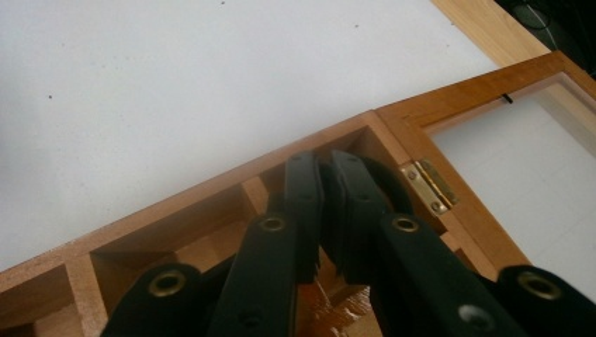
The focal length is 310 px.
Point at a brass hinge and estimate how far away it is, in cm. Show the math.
Pixel: (428, 183)
Endpoints: (412, 164), (447, 209)
Apparent span = √((447 − 412)² + (209 − 164)²) = 57 px
True span ≈ 2.4 cm
Distance = focal length × true span ÷ apparent span = 310 × 2.4 ÷ 57 = 13.1 cm
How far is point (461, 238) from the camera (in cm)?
12.0
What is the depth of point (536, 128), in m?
0.22
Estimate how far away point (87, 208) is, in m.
0.16
